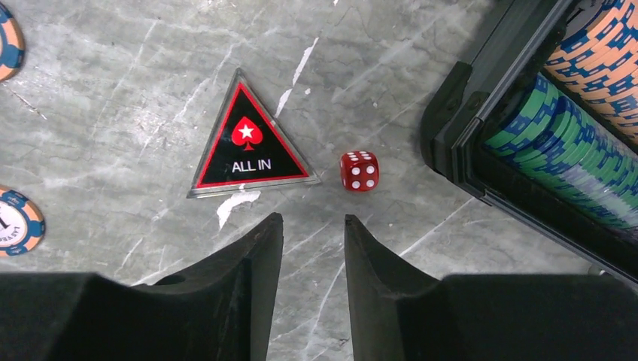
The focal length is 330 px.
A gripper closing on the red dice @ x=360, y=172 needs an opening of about 19 mm.
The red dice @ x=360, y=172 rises 18 mm from the work surface.
